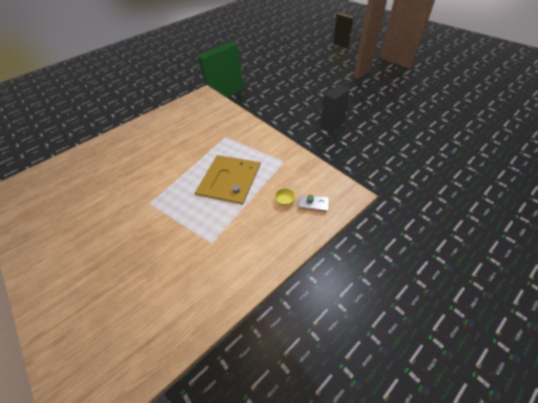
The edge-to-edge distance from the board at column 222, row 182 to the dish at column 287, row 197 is 10 cm.
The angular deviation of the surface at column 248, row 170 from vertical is 89 deg.
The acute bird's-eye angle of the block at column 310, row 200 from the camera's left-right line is 10 deg.
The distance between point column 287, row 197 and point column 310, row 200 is 9 cm.
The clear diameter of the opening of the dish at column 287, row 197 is 7 cm.
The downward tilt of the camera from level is 52 deg.
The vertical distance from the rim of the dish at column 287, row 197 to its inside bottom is 2 cm.
